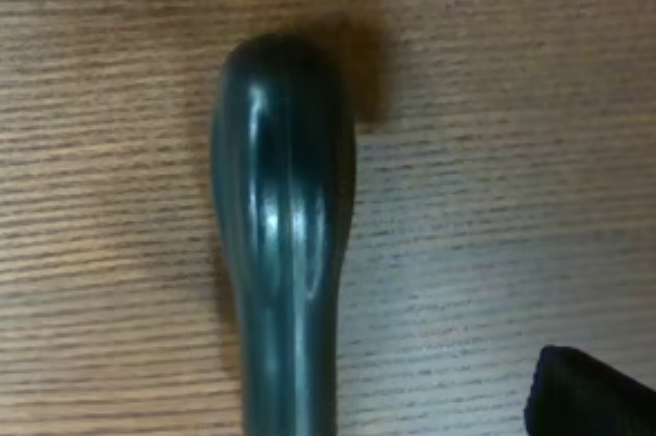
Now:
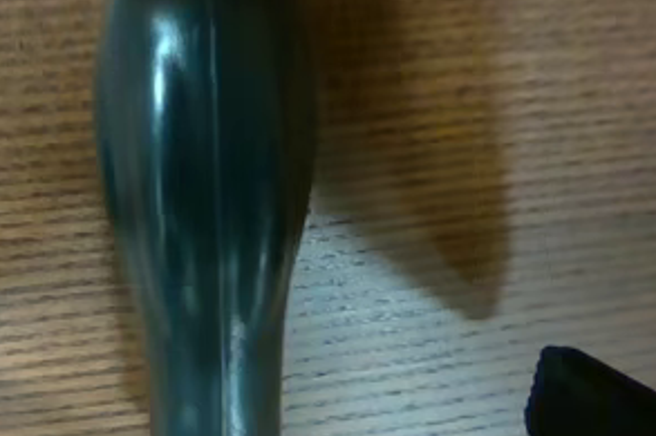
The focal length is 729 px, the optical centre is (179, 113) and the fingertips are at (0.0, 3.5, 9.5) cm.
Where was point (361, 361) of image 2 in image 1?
[399, 344]
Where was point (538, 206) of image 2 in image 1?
[527, 225]
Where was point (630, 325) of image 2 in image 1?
[610, 323]
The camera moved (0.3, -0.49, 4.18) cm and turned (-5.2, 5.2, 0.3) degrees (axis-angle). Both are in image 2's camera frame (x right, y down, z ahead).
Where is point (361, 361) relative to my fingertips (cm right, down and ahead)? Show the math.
Match in image 1: (399, 344)
Lens distortion: small
Corrected for the turn = (399, 344) rotated by (5.2, -5.2, -0.3) degrees = (325, 268)
Parallax in y = 268 − 361 = -93 px
Pixels from centre = 268 − 113 = 155 px
Depth = (focal length × move down − pixels from centre × move ahead) / parallax = (729 × (-0.49) − 155 × 4.18) / (-93) = (-357.21 − 647.9) / (-93) = -1005.11 / (-93) = 10.8 cm
Right of the camera = (x − centre x) × depth / focal length = (361 − 179) × 10.8 / 729 = 2.7 cm
Down from the camera = (y − centre y) × depth / focal length = (361 − 113) × 10.8 / 729 = 3.7 cm
Offset = (right, down, depth) − fingertips = (2.7, 3.7, 10.8) − (0.0, 3.5, 9.5) = (2.7, 0.2, 1.3) cm
Between the fingers? maybe
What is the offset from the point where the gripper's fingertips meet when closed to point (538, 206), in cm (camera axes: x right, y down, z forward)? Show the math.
Match in image 1: (527, 225)
Lens distortion: small
Corrected for the turn = (527, 225) rotated by (5.2, -5.2, -0.3) degrees = (446, 154)
Parallax in x = 446 − 538 = -92 px
Pixels from centre = 446 − 179 = 267 px
Depth = (focal length × move right − pixels from centre × move ahead) / parallax = (729 × 0.3 − 267 × 4.18) / (-92) = (218.7 − 1116.06) / (-92) = -897.36 / (-92) = 9.8 cm
Right of the camera = (x − centre x) × depth / focal length = (538 − 179) × 9.8 / 729 = 4.8 cm
Down from the camera = (y − centre y) × depth / focal length = (206 − 113) × 9.8 / 729 = 1.3 cm
Offset = (right, down, depth) − fingertips = (4.8, 1.3, 9.8) − (0.0, 3.5, 9.5) = (4.8, -2.2, 0.3) cm
Between the fingers? no
